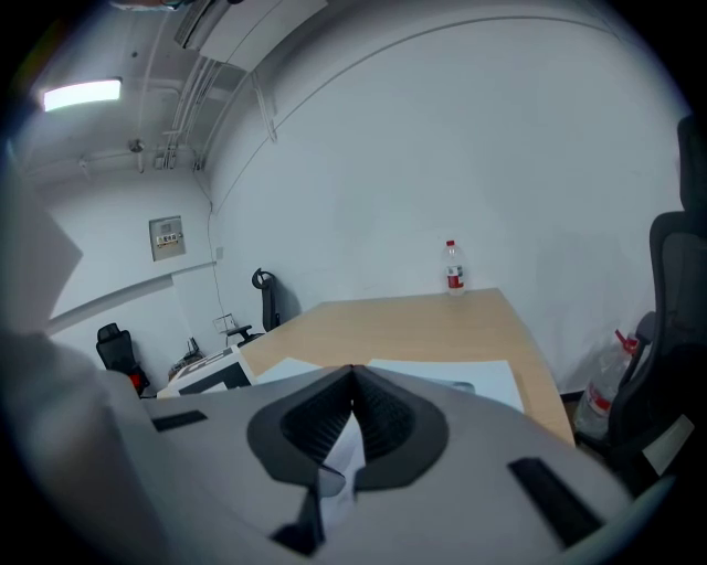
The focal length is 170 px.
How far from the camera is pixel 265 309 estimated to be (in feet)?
4.203

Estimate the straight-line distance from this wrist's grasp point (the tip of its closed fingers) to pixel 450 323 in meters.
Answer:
0.462

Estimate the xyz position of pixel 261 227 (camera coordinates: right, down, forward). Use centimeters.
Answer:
(-80.7, -46.9, 127.0)

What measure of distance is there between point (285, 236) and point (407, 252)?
865 mm

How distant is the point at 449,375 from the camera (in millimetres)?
218

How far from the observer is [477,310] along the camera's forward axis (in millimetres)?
474

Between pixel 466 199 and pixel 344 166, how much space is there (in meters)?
0.616

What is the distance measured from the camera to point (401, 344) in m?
0.432

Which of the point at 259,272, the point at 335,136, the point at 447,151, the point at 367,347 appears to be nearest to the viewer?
the point at 367,347

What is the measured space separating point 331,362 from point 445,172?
2.655ft

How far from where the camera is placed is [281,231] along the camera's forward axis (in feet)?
3.753

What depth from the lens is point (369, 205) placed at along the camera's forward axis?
76.9 cm

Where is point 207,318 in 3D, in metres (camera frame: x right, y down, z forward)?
(-2.009, 0.483, 1.781)

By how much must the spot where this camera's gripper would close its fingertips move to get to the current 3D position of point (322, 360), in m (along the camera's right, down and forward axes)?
(-0.089, 0.169, 0.338)

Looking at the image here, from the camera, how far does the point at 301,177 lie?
36.36 inches

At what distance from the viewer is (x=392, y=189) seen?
69.0 cm

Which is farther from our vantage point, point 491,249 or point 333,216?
point 333,216

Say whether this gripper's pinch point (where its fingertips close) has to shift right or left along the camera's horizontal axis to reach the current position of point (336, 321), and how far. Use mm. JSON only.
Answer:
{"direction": "left", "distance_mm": 78}

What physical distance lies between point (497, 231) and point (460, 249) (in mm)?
172

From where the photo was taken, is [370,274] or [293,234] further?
[293,234]

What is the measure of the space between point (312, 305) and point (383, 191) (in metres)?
0.885

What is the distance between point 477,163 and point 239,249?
6.849ft

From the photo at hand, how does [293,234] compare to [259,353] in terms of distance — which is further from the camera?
[293,234]

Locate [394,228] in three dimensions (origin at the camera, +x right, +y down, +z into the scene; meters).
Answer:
(0.182, -0.250, 0.742)

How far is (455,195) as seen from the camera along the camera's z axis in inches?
22.47

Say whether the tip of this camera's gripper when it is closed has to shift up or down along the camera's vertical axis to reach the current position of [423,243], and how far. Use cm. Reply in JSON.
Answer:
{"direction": "up", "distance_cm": 22.8}

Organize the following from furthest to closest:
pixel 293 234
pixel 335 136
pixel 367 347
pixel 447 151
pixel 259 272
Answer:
1. pixel 259 272
2. pixel 293 234
3. pixel 335 136
4. pixel 447 151
5. pixel 367 347
